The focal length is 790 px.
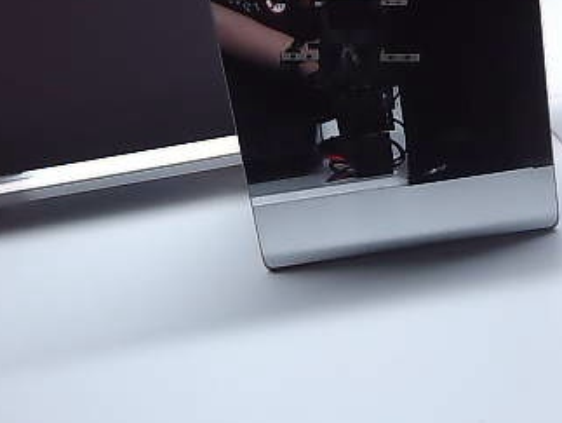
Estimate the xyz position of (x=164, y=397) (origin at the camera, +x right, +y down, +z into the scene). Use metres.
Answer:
(-0.063, 0.101, 0.428)

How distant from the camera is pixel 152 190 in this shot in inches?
29.33

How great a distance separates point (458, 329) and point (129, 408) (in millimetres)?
185

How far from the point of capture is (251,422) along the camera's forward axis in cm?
39.4

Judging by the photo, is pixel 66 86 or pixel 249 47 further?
pixel 66 86

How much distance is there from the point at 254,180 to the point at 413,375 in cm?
17.7

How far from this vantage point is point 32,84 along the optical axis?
75.7cm

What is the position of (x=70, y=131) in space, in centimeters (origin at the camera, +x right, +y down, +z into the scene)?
(-20.3, -7.7, 77.5)

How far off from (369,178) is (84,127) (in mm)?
365

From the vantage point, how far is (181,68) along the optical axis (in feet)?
2.46

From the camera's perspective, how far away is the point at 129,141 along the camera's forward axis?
778 millimetres

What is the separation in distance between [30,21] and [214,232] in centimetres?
27.9

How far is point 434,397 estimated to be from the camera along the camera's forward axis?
1.260 ft

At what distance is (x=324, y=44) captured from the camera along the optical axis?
1.600 ft

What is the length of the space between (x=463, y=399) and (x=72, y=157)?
0.52 metres

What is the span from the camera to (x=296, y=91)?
1.634 ft

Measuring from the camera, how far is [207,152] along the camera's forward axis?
78.7 cm

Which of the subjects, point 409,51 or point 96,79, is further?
point 96,79

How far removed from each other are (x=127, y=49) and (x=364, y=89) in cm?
32.3

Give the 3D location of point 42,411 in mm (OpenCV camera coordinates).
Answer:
(-132, 111, 439)

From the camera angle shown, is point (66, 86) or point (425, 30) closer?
point (425, 30)
